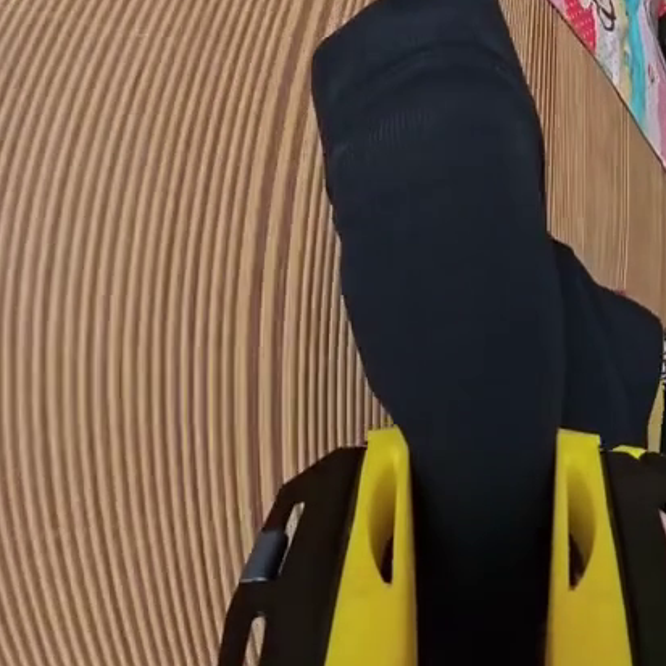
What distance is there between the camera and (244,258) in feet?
0.917

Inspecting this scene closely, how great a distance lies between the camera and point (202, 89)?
26.3 cm

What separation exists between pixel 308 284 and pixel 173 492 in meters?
0.148

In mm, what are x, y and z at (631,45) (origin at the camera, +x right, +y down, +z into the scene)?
(627, -750, 848)

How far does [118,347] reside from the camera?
235 mm

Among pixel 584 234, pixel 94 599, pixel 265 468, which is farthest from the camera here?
pixel 584 234

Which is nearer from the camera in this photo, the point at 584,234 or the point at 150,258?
the point at 150,258

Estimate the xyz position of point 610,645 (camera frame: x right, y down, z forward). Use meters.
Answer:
(0.041, 0.048, 0.050)

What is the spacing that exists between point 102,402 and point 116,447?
0.079 feet

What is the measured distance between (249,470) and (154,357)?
85mm

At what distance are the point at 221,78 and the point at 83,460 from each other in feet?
0.742

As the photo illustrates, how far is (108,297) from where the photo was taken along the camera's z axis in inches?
9.22

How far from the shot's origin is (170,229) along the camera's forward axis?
253mm

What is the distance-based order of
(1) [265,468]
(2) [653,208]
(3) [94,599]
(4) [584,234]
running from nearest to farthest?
1. (3) [94,599]
2. (1) [265,468]
3. (4) [584,234]
4. (2) [653,208]

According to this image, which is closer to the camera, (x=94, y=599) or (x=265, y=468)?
(x=94, y=599)

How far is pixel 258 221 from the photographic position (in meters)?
0.283

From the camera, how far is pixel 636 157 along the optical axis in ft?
2.621

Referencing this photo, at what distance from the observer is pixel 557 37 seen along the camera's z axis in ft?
1.923

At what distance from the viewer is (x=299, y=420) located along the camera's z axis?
29.1cm

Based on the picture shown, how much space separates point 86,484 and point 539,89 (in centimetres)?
63.1

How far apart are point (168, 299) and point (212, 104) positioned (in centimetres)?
11.8

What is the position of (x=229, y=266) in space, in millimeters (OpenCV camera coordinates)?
(-61, -39, 274)

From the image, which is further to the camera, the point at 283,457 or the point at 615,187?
the point at 615,187
